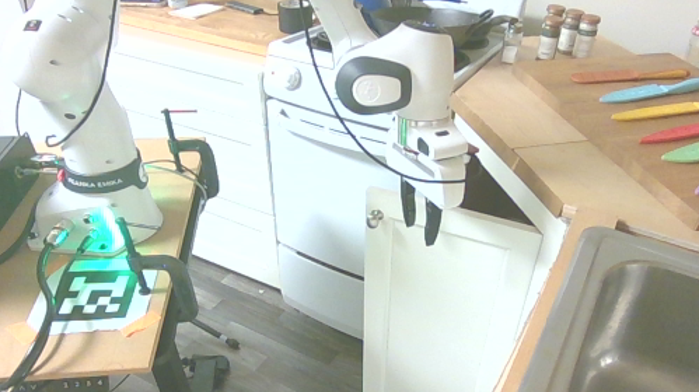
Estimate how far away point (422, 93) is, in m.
0.80
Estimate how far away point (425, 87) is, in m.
0.80
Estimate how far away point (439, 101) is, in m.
0.81
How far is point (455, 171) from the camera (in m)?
0.82
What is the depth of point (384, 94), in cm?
78.2
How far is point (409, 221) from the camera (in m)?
0.99
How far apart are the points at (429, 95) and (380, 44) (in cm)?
10.1
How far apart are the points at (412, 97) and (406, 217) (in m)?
0.25
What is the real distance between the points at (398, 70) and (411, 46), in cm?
3.8
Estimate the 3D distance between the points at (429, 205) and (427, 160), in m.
0.09
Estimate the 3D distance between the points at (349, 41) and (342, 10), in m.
0.04
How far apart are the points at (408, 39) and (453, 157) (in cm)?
17.9
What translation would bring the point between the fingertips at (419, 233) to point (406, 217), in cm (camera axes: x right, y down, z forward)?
-2.2, -2.8, 1.2
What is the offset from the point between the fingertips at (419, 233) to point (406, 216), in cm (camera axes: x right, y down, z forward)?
-2.2, -3.0, 1.0
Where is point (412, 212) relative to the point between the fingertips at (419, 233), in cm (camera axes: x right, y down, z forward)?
-1.2, -3.8, 1.1
